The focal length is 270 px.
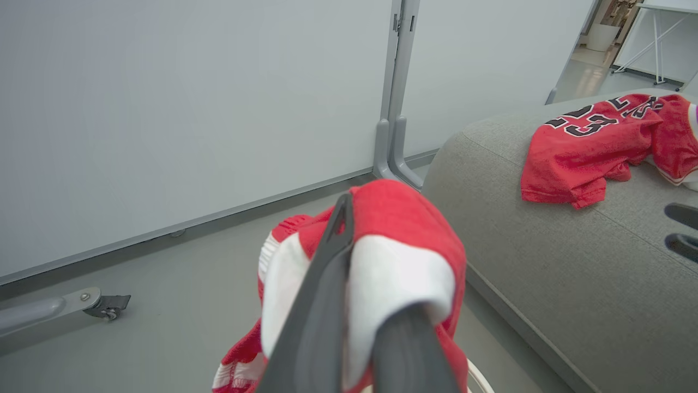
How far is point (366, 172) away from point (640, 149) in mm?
623

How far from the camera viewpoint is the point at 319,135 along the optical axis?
699mm

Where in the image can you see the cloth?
(392, 246)

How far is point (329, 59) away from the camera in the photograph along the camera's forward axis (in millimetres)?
606

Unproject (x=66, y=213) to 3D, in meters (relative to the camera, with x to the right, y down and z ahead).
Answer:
(-0.544, 0.049, 0.485)

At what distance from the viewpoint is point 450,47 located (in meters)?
0.768

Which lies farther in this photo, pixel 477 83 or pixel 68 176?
pixel 477 83

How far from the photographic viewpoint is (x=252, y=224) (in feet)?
2.414

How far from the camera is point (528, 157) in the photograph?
405mm

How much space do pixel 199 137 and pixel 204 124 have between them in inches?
1.19

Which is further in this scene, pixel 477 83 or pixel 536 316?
pixel 477 83

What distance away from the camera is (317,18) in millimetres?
547

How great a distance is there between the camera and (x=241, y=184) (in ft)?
2.144

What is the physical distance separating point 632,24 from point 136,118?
4.370 m

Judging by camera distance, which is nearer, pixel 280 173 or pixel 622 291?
pixel 622 291

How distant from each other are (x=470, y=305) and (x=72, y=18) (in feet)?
2.854

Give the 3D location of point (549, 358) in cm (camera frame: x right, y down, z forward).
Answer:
(33.7, 28.8, 43.0)

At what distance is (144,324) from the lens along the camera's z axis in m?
0.509
